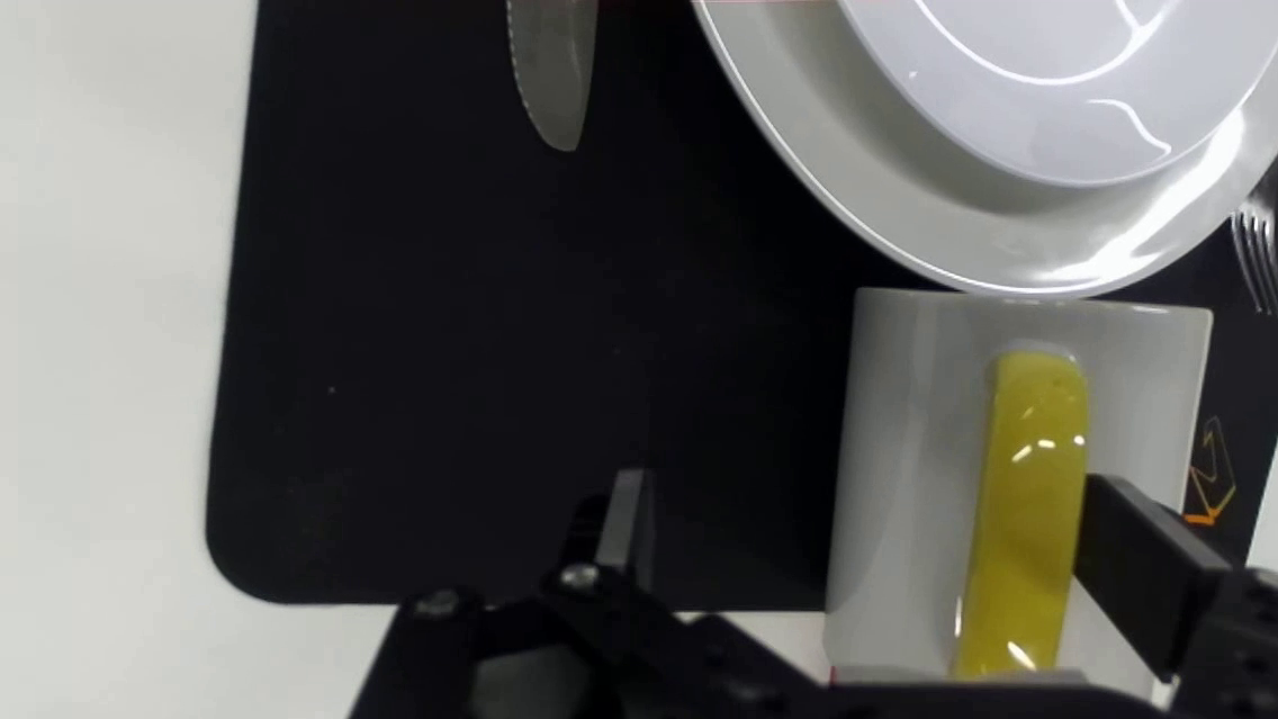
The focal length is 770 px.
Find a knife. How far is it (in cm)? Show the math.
Position in the image: (554, 79)
Opposite edges: (514, 75), (591, 75)
Apparent size = 591 - 514 = 77 px
True size: about 1.8 cm
Depth = focal length * true size / apparent size = 770 * 1.8 / 77 = 18.0 cm
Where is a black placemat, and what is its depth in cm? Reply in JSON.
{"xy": [450, 339], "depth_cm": 18.4}
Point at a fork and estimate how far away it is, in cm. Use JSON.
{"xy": [1260, 264], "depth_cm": 28.4}
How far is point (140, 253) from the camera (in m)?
0.158
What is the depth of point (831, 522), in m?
0.235
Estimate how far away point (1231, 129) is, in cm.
23.6
